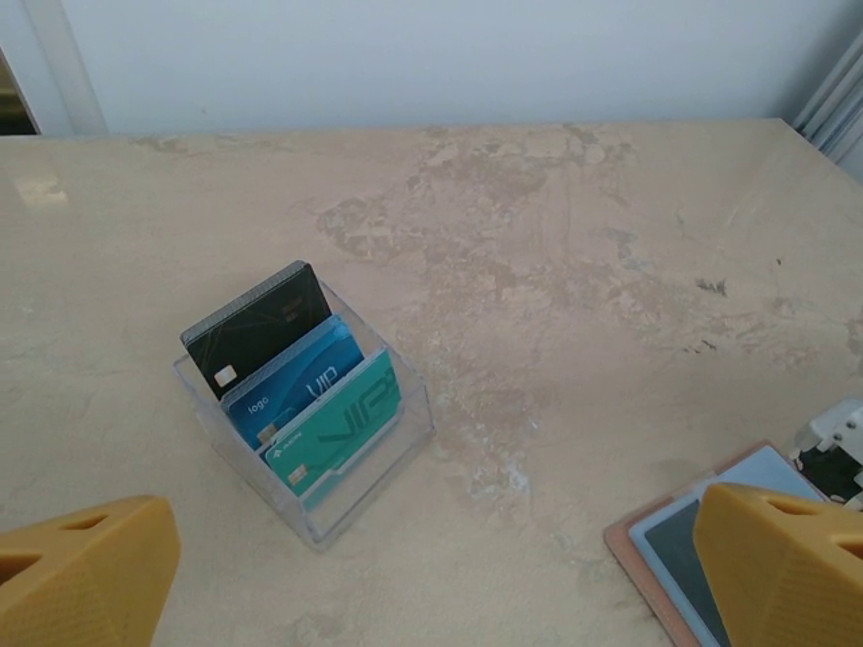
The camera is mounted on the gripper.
If a pan meant to centre the black card located at column 263, row 324 went the right way but far too far, which edge of the view would the black card located at column 263, row 324 drift toward, left or right?
right
If the teal card located at column 337, row 423 were moved to the opposite side of the gripper, would it then be to the left of the gripper from the camera's view?
no
If this photo were printed across a two-page spread, which page would the black card located at column 263, row 324 be on, left or right?
left
